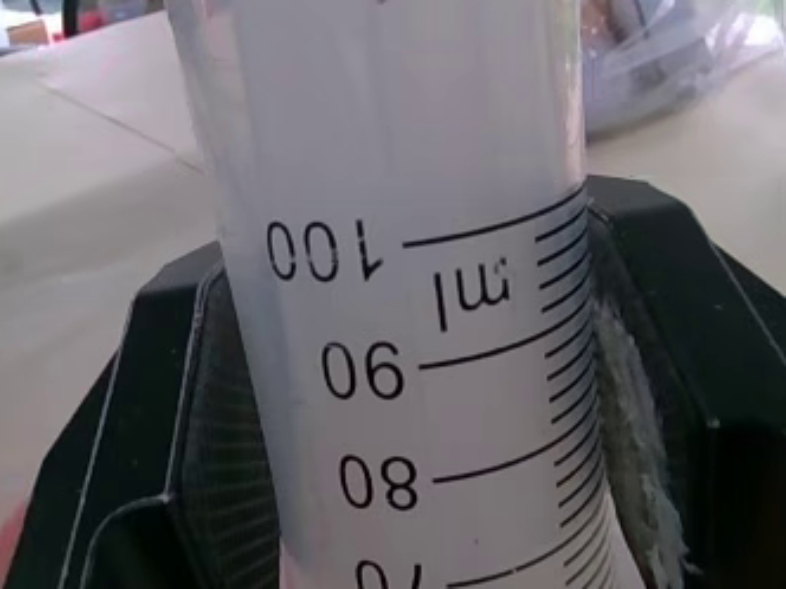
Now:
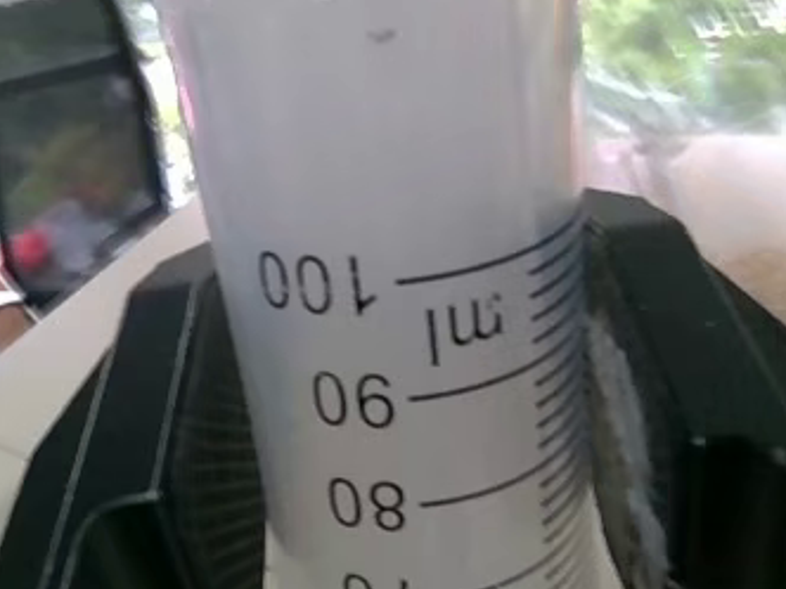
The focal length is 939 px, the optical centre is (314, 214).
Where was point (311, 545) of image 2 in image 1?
moved
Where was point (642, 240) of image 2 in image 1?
on the gripper
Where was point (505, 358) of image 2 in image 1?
moved
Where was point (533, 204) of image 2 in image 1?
moved
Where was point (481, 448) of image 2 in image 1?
moved
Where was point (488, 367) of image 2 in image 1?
moved
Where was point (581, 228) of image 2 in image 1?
on the gripper
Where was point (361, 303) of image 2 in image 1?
moved
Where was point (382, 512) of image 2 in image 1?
moved
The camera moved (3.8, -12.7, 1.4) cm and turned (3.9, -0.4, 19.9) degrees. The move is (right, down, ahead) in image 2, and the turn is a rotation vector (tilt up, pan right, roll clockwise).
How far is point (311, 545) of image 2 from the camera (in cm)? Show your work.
Same point in image 1: it moved, so can't triangulate
Depth by eye ≈ 8.3 cm
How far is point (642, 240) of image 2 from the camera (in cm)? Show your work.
Same point in image 1: it moves with the camera, so can't triangulate
Depth by eye ≈ 7.9 cm
